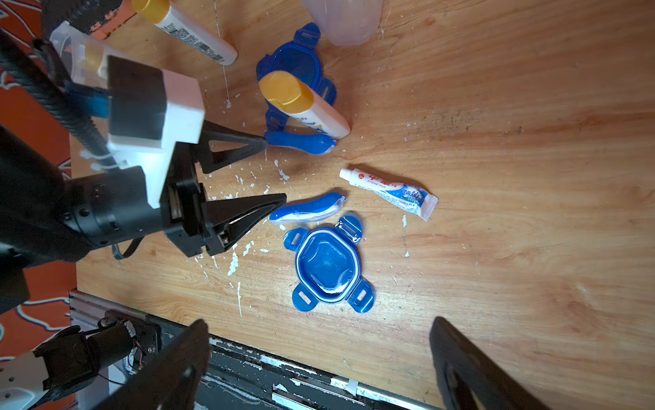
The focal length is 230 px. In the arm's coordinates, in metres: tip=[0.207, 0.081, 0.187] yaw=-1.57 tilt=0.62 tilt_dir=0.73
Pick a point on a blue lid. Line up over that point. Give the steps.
Blue lid: at (328, 262)
Spot straight below the gripper: (390, 247)
Gap right in the picture: about -0.074 m
Gap up in the picture: about -0.024 m
Picture right, in the arm's axes = (cos(yaw), sin(yaw)) = (cos(-1.57), sin(-1.57)) = (0.001, -1.000)
Picture up, in the arm's axes = (-sin(yaw), cos(yaw)) = (1.000, 0.001)
Move = gap right * picture right + gap up * picture up = -0.074 * (0.001, -1.000) + (-0.024) * (1.000, 0.001) = (-0.024, 0.074) m
New position = tip + move = (0.207, 0.081) + (-0.024, 0.074) = (0.183, 0.155) m
Length of the move = sqrt((-0.024)^2 + 0.074^2) = 0.078 m
Lined up before moving (within 0.02 m)? 0.078 >= 0.02, so no
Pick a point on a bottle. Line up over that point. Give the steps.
Bottle: at (287, 93)
Spot straight below the gripper: (390, 247)
Gap right in the picture: about -0.056 m
Gap up in the picture: about 0.123 m
Picture right, in the arm's axes = (cos(yaw), sin(yaw)) = (cos(-1.57), sin(-1.57)) = (0.001, -1.000)
Picture up, in the arm's axes = (-sin(yaw), cos(yaw)) = (1.000, 0.001)
Move = gap right * picture right + gap up * picture up = -0.056 * (0.001, -1.000) + 0.123 * (1.000, 0.001) = (0.123, 0.056) m
New position = tip + move = (0.207, 0.081) + (0.123, 0.056) = (0.330, 0.137) m
Length of the move = sqrt(0.123^2 + 0.056^2) = 0.135 m
Lined up before moving (within 0.02 m)? 0.135 >= 0.02, so no
